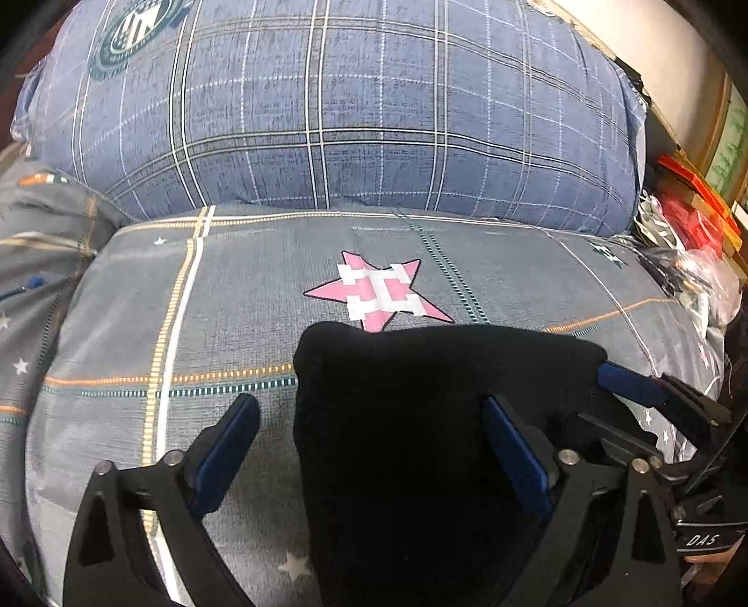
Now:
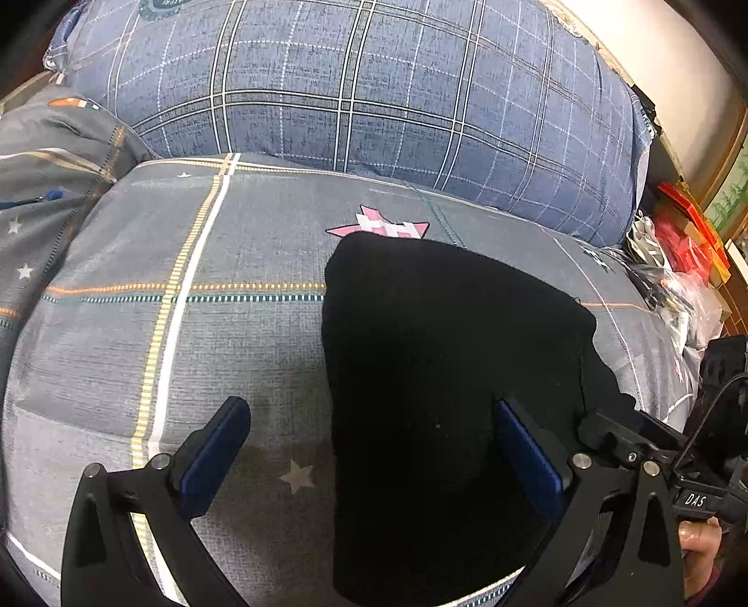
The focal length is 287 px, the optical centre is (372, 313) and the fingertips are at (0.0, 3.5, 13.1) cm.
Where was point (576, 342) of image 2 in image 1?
[585, 381]
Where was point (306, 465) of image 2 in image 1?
[302, 556]
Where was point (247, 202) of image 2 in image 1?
[221, 268]
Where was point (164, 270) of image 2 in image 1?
[145, 359]
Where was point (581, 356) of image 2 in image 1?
[591, 393]
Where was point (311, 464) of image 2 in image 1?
[307, 555]
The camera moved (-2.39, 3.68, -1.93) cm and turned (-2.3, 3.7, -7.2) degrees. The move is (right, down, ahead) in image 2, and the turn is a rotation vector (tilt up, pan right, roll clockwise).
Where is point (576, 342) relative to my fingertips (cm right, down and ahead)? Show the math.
Same point in image 1: (585, 381)
Lens distortion: too large to triangulate
Depth ≈ 15.4 cm
Right of the camera ≈ 13.5 cm
Down from the camera ≈ 1.9 cm
Offset = (right, down, depth) − fingertips = (13.5, 1.9, 15.4) − (0.0, 3.5, 13.1) = (13.5, -1.6, 2.3) cm
Would the fingertips close on that exact spot? no
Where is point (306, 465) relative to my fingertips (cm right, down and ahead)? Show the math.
Same point in image 1: (302, 556)
Lens distortion: too large to triangulate
Depth ≈ 12.1 cm
Right of the camera ≈ -3.1 cm
Down from the camera ≈ 7.3 cm
Offset = (right, down, depth) − fingertips = (-3.1, 7.3, 12.1) − (0.0, 3.5, 13.1) = (-3.1, 3.8, -1.0) cm
Would the fingertips close on that exact spot? no
